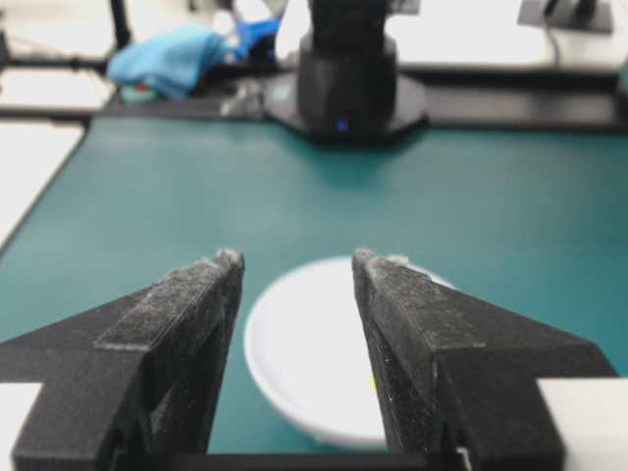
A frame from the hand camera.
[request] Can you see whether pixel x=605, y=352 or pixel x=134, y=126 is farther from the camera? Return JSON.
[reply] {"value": "pixel x=134, y=126"}
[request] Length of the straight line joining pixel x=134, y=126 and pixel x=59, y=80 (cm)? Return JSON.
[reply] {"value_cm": 19.2}
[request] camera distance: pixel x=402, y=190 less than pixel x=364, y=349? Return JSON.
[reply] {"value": false}
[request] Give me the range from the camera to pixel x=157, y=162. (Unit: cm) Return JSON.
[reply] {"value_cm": 71.5}
